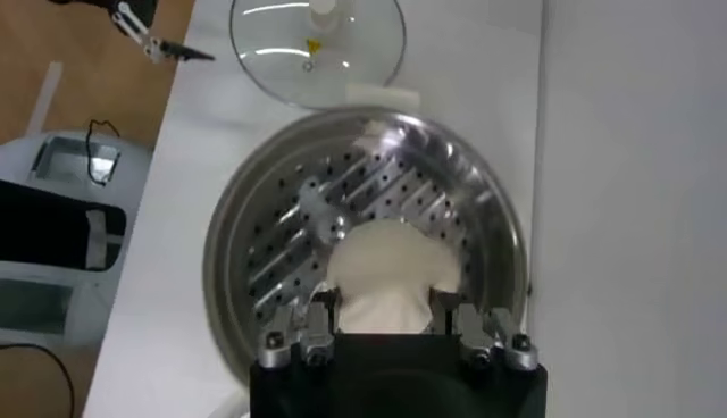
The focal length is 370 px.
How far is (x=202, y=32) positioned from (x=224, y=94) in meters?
0.112

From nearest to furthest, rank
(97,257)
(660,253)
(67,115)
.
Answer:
(660,253)
(97,257)
(67,115)

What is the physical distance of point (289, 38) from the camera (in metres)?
0.600

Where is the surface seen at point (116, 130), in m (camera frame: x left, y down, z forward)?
(0.852, -0.273, 1.250)

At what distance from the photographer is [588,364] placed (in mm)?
447

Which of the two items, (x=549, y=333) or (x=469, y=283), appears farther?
(x=549, y=333)

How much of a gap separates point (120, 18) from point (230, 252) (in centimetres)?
31.3

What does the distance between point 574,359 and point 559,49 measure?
512mm

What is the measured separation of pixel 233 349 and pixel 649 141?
1.633ft

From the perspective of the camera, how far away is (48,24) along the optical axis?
1295mm

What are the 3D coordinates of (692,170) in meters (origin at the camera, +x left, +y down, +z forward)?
(-0.326, -0.040, 0.370)

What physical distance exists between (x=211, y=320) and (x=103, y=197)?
0.917 metres

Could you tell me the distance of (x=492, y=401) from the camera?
0.128 metres

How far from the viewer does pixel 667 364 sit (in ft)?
1.164

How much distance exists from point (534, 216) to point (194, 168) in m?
0.536

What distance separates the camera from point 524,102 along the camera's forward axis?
0.646 metres

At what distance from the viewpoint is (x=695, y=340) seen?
1.103 ft

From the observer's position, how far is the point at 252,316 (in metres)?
0.376

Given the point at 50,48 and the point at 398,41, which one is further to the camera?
the point at 50,48

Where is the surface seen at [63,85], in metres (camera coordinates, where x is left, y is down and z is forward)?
(1.045, -0.428, 1.264)

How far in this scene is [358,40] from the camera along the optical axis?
61.7 cm

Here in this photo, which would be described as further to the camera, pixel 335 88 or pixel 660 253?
pixel 335 88

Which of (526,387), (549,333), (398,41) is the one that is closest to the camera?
(526,387)
